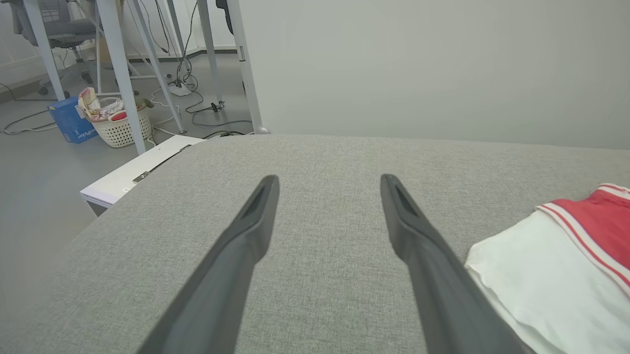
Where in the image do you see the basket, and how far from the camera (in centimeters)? (121,128), 117 cm
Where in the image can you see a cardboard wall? I don't see a cardboard wall.
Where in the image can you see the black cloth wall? I don't see the black cloth wall anywhere in the frame.
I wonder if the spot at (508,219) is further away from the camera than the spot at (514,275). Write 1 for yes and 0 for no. 1
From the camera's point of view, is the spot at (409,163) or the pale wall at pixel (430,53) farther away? the pale wall at pixel (430,53)
